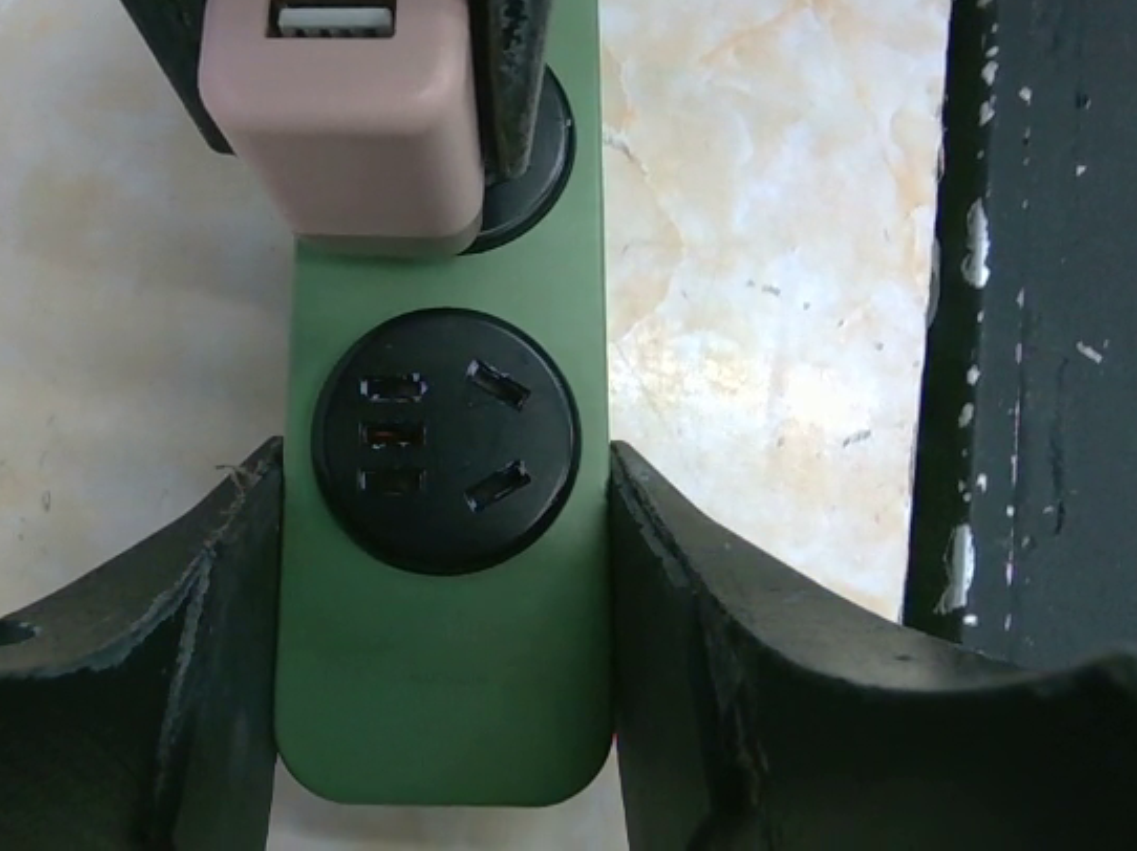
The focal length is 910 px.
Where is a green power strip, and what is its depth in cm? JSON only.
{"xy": [443, 703], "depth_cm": 11.7}
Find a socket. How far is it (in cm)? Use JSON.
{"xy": [443, 462], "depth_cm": 12.2}
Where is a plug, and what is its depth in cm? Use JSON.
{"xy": [338, 95], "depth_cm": 8.5}
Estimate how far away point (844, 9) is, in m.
0.19
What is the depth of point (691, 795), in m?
0.09
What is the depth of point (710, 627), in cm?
8.5
